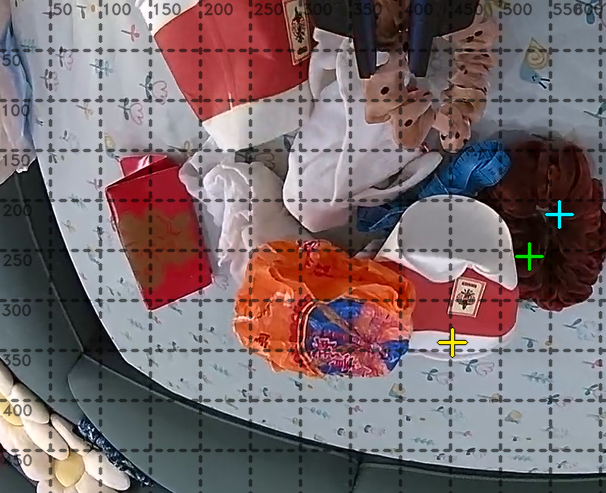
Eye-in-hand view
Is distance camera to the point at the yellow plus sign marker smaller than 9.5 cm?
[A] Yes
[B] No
[B]
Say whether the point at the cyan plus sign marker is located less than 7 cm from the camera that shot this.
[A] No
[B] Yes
[A]
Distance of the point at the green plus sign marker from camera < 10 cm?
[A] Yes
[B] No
[B]
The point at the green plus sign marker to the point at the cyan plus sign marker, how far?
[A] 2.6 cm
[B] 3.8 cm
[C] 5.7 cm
[A]
